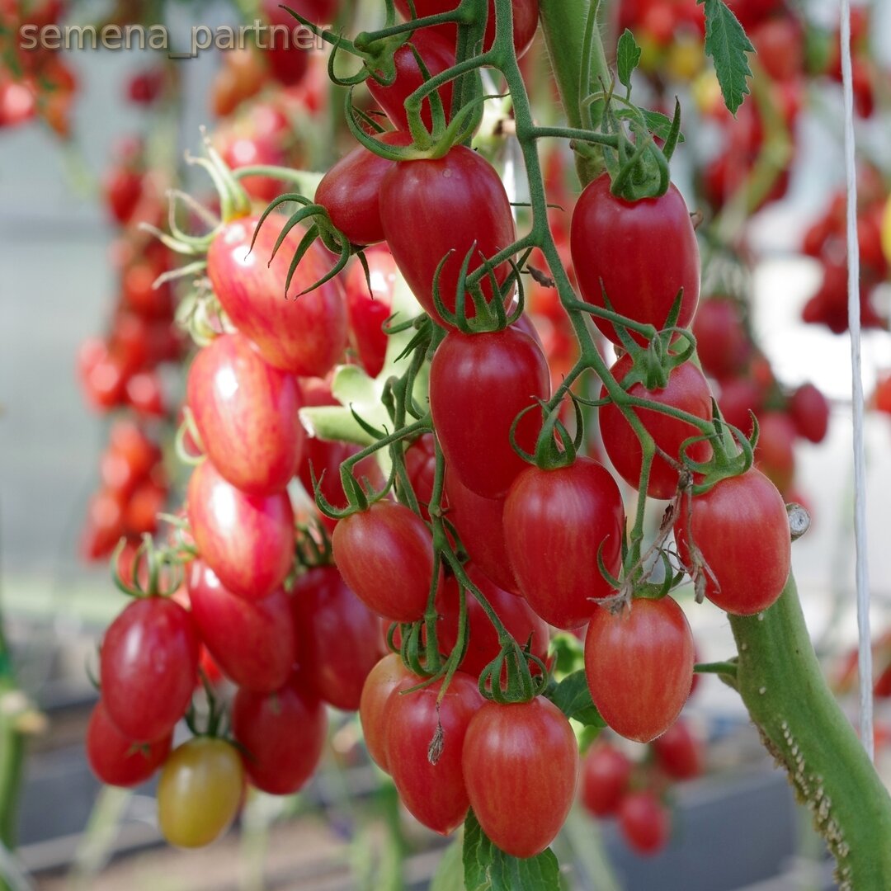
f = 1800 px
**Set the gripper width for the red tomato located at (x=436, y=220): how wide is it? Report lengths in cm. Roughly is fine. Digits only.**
3

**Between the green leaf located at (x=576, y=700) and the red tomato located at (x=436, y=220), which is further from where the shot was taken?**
green leaf

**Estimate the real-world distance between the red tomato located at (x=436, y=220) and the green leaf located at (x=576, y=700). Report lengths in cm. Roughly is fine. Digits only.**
14

